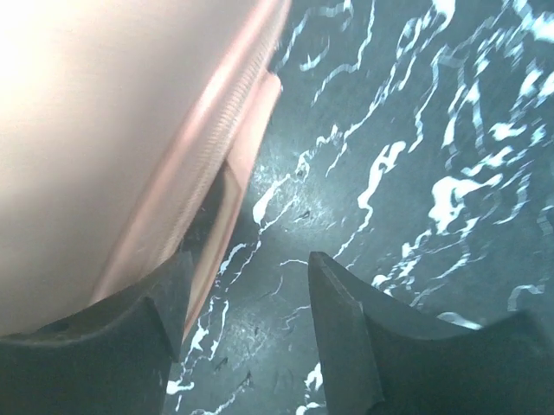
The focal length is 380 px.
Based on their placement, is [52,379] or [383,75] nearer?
[52,379]

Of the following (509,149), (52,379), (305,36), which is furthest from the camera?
(509,149)

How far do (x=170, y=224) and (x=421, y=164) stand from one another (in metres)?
0.190

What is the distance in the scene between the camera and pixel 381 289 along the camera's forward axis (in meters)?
0.268

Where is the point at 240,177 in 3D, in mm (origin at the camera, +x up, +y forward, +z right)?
(14, 177, -18)

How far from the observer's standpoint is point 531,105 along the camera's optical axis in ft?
0.901

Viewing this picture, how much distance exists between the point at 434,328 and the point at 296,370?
0.211m

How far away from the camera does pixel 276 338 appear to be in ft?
0.855

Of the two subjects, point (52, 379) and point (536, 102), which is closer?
point (52, 379)

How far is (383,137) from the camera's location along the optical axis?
10.34 inches

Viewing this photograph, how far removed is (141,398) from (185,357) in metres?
0.183

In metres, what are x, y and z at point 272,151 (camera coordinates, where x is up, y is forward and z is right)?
(0.037, 0.254, -0.004)

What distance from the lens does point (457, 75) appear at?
267 millimetres

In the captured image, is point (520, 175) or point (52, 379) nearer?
point (52, 379)

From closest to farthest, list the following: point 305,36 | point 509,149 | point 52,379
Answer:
point 52,379 → point 305,36 → point 509,149

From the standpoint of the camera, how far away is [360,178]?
0.860 feet

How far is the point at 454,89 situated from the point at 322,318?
0.216 meters

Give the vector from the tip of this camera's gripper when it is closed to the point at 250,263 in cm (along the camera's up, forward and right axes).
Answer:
(-1.8, 10.7, -0.7)

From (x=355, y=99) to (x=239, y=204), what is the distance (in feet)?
0.421

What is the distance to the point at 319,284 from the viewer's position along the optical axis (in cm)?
12.6

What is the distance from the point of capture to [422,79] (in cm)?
26.4

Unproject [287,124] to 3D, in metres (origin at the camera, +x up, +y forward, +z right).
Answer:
(0.056, 0.254, 0.007)

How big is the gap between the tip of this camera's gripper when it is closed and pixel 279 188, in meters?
0.113

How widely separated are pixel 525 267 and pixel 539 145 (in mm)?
88

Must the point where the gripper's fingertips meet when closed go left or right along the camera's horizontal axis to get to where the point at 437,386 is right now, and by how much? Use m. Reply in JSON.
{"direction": "right", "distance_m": 0.034}

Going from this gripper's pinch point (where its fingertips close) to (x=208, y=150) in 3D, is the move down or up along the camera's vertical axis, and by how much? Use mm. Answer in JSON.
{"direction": "up", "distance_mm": 43}

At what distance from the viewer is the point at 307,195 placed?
10.17 inches
